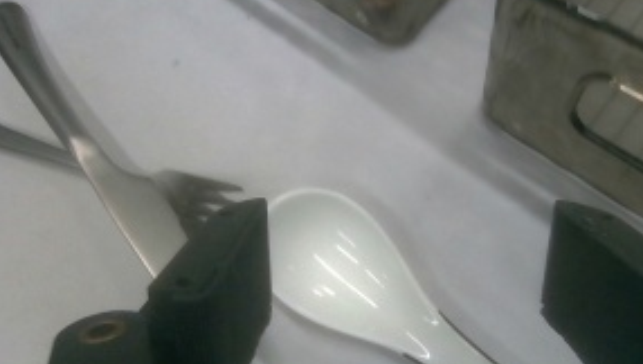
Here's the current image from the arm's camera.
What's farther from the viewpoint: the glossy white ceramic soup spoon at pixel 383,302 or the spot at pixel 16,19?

spot at pixel 16,19

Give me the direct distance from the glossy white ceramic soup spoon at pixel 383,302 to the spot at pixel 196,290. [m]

0.104

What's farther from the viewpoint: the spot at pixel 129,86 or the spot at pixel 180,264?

spot at pixel 129,86

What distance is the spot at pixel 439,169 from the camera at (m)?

0.188

